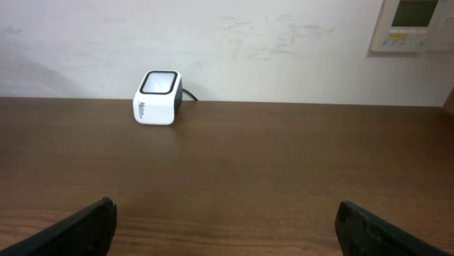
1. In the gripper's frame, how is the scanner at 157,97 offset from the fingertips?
Shift 14.5cm to the left, 7.5cm down and 39.6cm forward.
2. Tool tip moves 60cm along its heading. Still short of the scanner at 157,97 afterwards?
nope
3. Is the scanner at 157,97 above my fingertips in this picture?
Yep.
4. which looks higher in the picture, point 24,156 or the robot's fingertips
Point 24,156 is higher in the picture.
